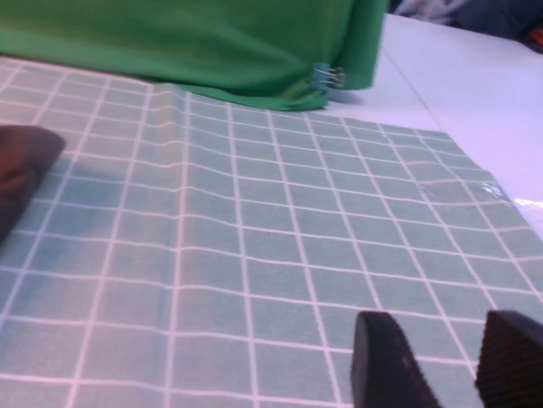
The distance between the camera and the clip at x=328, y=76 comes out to 65 cm.
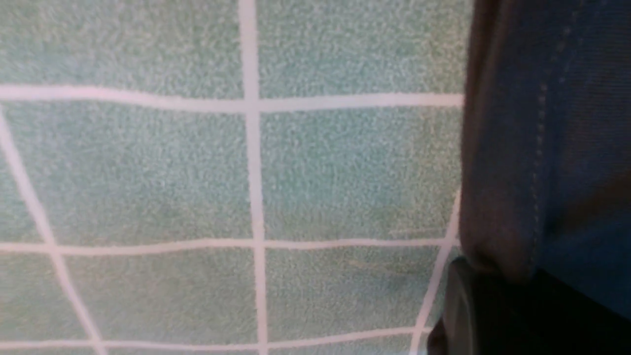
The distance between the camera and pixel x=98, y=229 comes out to 10 cm.
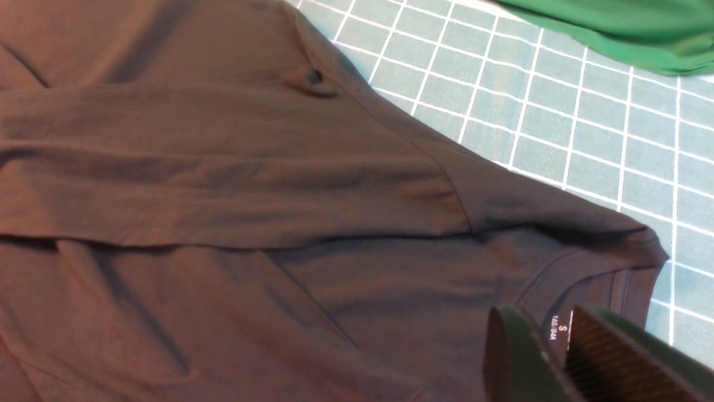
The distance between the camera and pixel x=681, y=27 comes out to 51 cm.
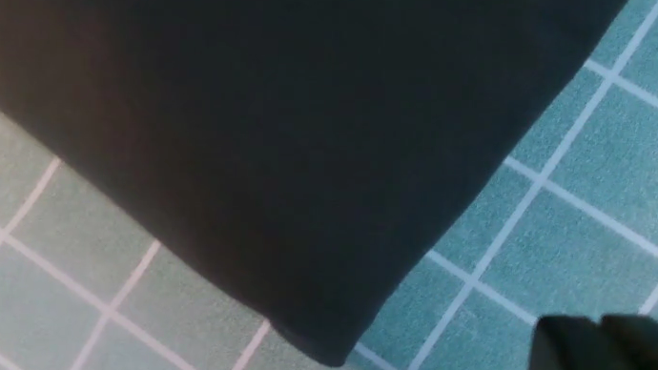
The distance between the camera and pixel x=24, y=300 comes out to 31 cm.
